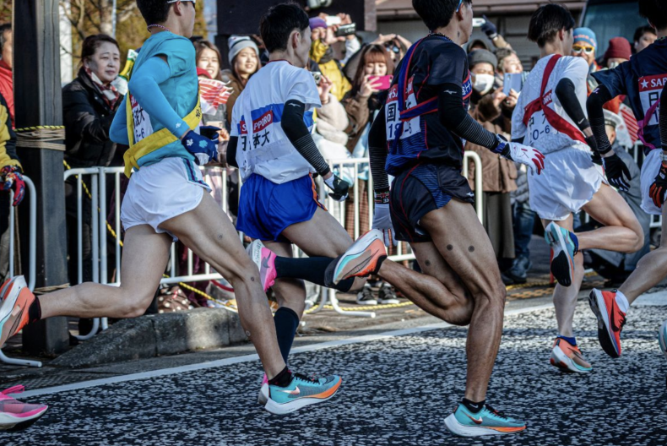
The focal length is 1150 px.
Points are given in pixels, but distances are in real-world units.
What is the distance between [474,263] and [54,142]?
10.9 feet

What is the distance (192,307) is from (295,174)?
3.08 metres

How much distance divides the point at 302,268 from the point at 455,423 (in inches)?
40.9

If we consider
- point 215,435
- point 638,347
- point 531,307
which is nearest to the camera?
point 215,435

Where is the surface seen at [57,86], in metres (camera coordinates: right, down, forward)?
(-1.70, -0.84, 7.09)

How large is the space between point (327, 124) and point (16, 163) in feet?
9.78

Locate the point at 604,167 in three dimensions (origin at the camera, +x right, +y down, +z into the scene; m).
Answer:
(1.51, -0.31, 6.46)

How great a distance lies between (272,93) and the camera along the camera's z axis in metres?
5.66

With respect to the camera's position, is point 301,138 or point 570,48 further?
point 570,48

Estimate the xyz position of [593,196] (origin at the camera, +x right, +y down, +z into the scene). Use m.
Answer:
(1.54, -0.16, 6.83)

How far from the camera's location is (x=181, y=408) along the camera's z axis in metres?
5.46

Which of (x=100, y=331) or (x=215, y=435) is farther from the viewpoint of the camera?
(x=100, y=331)

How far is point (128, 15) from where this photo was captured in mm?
22775

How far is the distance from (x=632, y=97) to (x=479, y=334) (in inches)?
85.0

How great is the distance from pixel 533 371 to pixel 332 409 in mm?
1325

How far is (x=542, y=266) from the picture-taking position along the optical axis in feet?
36.9

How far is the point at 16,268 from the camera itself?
23.3ft

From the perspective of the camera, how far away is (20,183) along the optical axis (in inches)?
273

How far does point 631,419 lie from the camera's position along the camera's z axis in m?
5.04

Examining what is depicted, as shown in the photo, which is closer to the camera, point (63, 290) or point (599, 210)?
point (63, 290)

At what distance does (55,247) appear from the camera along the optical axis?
717 cm

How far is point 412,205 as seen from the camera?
16.1ft

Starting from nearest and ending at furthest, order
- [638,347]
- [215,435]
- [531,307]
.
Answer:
[215,435], [638,347], [531,307]
